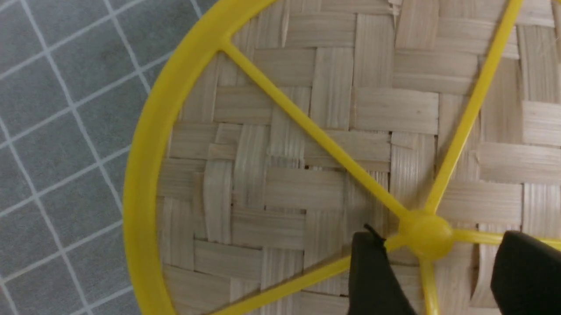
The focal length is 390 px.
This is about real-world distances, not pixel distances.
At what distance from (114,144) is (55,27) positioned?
0.272ft

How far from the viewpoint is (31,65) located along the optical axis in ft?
0.81

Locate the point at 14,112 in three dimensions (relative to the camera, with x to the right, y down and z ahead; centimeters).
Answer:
(-16.7, -3.1, 24.8)

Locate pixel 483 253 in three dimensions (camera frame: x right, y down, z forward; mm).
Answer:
(69, 31, 136)

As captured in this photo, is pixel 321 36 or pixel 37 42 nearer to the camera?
pixel 321 36

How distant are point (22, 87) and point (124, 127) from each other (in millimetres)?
73

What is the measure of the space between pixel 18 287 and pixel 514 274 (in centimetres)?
26.9

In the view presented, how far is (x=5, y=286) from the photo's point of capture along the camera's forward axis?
0.25 metres

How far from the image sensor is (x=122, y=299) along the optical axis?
234 millimetres

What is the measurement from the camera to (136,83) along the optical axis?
235 millimetres

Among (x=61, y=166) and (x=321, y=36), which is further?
(x=61, y=166)

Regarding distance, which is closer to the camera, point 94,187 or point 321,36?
point 321,36

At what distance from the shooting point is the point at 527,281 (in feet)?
0.32

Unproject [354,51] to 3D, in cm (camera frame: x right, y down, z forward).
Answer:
(2.8, -4.2, 15.1)

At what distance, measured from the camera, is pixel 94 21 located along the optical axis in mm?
242

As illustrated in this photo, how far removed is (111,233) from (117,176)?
3.4 cm

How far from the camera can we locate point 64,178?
24.4cm

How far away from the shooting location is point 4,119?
248 millimetres

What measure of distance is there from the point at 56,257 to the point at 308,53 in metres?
0.20

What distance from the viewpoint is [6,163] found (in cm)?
24.9

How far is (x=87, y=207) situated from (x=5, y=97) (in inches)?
3.47
